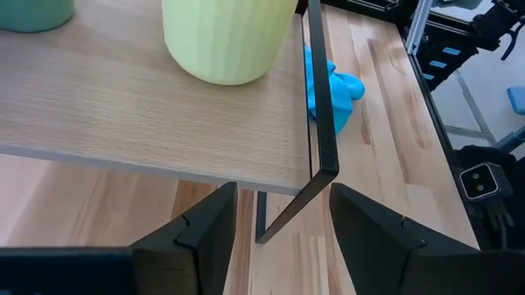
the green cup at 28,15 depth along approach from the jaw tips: 0.09 m
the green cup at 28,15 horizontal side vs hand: Left
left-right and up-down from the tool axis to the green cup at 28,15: 0.16 m to the left; 0.08 m up
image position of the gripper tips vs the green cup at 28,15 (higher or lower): Lower
